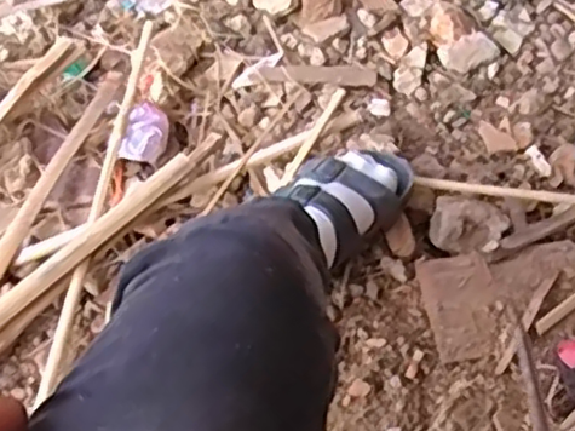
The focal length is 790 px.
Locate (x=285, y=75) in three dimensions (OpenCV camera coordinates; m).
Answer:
(-0.003, -0.190, 1.068)

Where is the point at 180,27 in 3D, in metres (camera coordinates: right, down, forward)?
(-0.148, -0.261, 1.099)

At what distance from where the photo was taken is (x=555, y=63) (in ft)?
3.683

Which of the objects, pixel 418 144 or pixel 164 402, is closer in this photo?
pixel 164 402

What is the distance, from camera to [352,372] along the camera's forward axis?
82.9 cm

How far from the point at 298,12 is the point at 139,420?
840mm

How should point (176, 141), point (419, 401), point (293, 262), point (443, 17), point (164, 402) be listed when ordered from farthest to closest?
1. point (443, 17)
2. point (176, 141)
3. point (419, 401)
4. point (293, 262)
5. point (164, 402)

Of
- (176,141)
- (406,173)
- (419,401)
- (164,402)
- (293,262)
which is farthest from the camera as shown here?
(176,141)

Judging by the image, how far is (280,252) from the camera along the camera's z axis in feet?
1.503

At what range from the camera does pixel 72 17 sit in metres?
1.138

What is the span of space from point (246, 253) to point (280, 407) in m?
0.088

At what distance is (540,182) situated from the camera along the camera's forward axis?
990 mm

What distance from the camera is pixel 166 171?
90.5 centimetres

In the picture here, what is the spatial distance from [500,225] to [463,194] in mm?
59

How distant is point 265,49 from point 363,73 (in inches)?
5.51

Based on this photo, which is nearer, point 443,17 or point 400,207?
point 400,207

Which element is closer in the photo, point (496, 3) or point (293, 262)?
point (293, 262)

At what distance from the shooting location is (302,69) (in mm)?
1073

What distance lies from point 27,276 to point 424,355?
0.433 meters

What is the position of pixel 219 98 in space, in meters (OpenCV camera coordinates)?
(-0.089, -0.155, 1.045)

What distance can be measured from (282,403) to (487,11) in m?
0.897

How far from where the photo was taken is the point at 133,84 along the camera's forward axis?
1011 mm

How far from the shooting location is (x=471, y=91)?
42.40 inches
